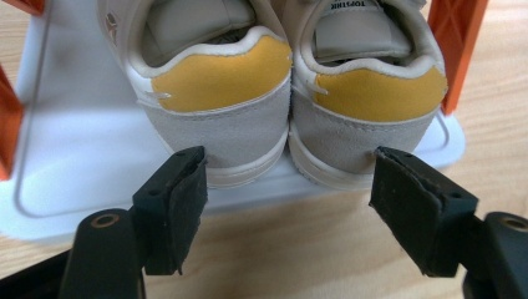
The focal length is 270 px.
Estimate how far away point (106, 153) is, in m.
0.136
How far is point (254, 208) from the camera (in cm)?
13.7
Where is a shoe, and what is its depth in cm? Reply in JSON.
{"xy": [369, 82], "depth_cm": 7.6}
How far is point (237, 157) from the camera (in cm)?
9.7
